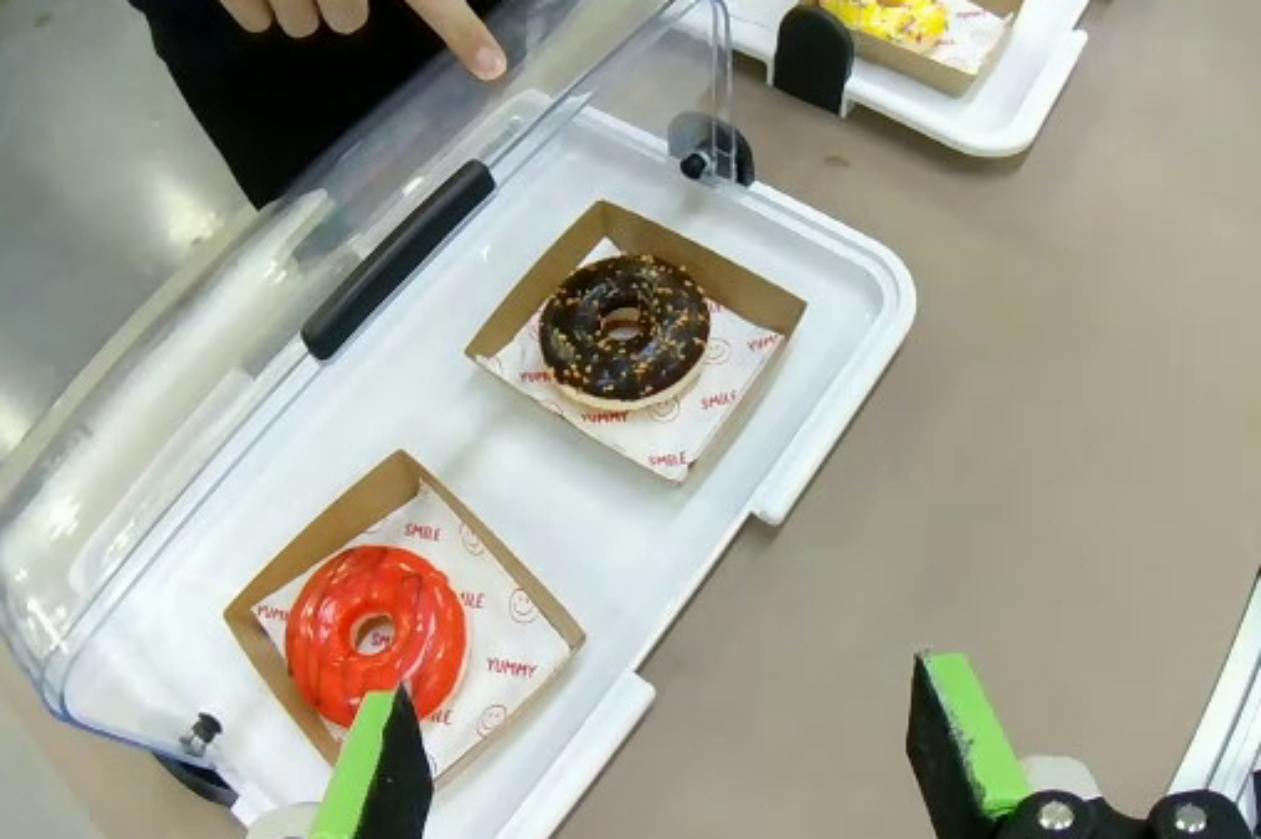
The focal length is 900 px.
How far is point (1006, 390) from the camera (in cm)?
49.0
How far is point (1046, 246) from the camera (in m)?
0.533
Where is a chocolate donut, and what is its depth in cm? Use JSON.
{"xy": [609, 368], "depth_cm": 47.4}
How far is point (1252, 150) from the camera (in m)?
0.568
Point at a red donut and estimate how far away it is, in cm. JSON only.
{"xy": [366, 584], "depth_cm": 42.2}
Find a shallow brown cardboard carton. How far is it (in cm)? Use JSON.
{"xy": [731, 281], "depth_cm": 50.5}
